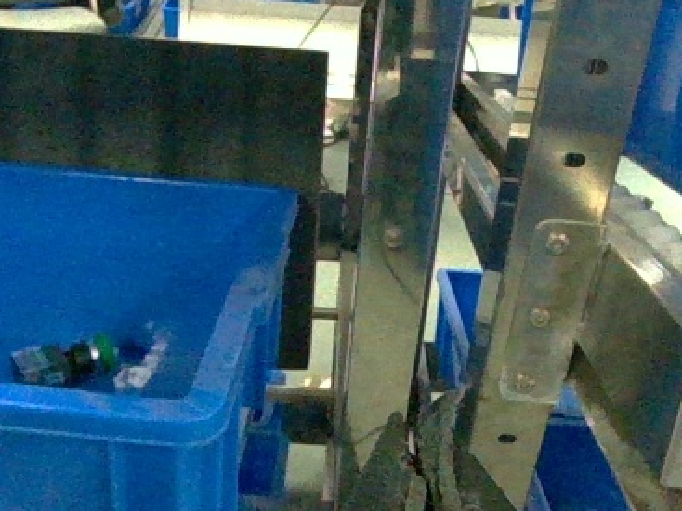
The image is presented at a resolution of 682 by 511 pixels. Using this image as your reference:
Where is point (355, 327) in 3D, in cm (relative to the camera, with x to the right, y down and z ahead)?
(0.8, 3.9, 40.7)

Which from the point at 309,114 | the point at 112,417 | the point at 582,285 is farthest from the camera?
the point at 309,114

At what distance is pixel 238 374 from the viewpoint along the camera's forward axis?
0.36 meters

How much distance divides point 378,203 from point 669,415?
0.16m

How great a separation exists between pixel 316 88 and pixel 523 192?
25.2 cm

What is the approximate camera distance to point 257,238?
617 millimetres

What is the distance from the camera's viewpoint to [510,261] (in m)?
0.42

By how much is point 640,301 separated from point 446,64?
0.484ft

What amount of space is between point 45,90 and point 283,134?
0.20 meters

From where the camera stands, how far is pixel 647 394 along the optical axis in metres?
0.34

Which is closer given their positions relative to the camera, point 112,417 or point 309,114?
point 112,417

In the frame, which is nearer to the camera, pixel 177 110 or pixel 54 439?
pixel 54 439

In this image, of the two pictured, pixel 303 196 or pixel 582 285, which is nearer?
pixel 582 285

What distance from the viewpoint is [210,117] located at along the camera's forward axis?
60.8 centimetres

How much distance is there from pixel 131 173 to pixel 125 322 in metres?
0.13

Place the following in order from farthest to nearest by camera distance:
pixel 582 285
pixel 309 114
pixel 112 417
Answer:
pixel 309 114
pixel 582 285
pixel 112 417

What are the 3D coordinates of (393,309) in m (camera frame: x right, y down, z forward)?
(0.028, 0.029, 0.399)

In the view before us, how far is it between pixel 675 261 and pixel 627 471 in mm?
151

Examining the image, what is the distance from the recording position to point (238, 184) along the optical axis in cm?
60.9

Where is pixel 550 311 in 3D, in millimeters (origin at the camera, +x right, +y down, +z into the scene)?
(123, 33, 435)

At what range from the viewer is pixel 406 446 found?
0.09m

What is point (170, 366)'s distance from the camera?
0.64 meters

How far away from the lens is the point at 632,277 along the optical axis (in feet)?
1.21
